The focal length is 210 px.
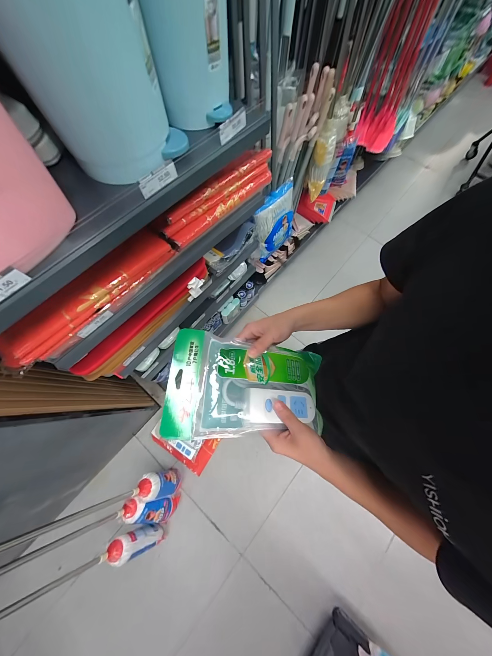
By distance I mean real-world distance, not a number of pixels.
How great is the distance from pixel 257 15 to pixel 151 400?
1.656m

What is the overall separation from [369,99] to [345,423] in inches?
70.38

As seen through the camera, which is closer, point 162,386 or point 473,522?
point 473,522

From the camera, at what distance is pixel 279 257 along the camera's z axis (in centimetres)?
153.3

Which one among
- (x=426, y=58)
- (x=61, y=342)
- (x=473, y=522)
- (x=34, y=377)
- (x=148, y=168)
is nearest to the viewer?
(x=473, y=522)

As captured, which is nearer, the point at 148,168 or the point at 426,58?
the point at 148,168

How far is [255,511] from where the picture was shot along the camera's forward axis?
126.4cm

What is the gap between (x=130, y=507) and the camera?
3.444 ft

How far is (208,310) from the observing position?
1.210 meters

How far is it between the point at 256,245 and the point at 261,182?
0.353 meters

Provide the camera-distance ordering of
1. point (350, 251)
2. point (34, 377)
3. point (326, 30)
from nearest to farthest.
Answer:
point (34, 377), point (326, 30), point (350, 251)

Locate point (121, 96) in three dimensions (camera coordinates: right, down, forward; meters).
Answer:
(-0.240, -0.448, 0.404)

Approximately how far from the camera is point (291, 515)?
1325 millimetres

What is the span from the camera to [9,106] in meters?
0.433

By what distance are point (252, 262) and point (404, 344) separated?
1150 millimetres

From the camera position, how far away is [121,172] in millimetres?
481

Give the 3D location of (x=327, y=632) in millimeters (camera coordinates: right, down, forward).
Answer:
(400, 1493, 1027)

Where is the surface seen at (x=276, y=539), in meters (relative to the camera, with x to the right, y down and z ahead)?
(0.180, 1.259, 1.242)

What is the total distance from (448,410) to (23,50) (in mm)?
817

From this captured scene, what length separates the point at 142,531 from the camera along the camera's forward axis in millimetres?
1124

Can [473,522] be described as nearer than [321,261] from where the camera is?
Yes

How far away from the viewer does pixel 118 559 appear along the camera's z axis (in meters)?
0.942

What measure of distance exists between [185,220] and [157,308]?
32.7 centimetres
